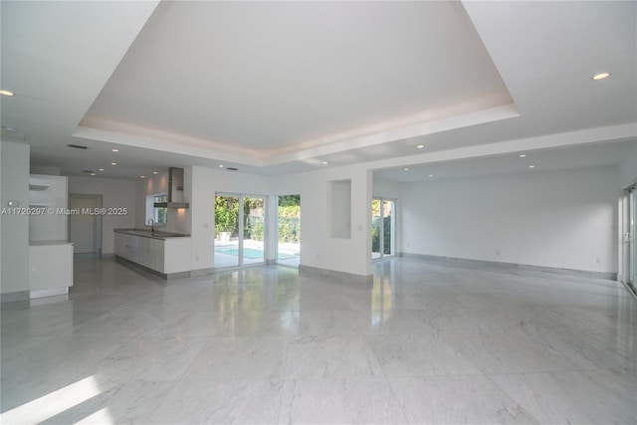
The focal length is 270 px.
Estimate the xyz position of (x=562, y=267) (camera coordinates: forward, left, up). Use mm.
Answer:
(6973, -6199, -1389)

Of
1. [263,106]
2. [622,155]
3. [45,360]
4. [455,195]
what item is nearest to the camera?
[45,360]

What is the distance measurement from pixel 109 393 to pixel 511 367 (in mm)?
3534

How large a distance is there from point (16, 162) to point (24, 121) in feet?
5.37

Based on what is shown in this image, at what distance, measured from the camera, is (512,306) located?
4.45 m

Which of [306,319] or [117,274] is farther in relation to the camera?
[117,274]

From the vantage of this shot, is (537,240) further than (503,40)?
Yes

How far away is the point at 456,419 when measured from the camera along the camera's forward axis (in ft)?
6.42

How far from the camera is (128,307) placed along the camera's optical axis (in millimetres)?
4305

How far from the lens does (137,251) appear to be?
7.47m

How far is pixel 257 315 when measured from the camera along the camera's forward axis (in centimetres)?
396

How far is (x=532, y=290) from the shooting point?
5441mm

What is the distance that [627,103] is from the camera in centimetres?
286

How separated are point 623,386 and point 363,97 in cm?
376

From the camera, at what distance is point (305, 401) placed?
84.1 inches

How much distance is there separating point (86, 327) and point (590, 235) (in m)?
10.1

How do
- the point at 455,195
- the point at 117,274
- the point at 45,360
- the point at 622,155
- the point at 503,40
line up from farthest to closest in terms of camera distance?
1. the point at 455,195
2. the point at 117,274
3. the point at 622,155
4. the point at 45,360
5. the point at 503,40

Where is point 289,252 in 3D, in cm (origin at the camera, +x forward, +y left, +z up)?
(854, 91, -124)

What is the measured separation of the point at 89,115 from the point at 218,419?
4.58 metres

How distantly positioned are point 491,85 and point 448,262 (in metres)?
6.81

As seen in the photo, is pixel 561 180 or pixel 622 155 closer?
pixel 622 155

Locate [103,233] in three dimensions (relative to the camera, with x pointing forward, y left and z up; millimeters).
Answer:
(9398, 7369, -715)

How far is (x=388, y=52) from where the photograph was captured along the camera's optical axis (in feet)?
8.30
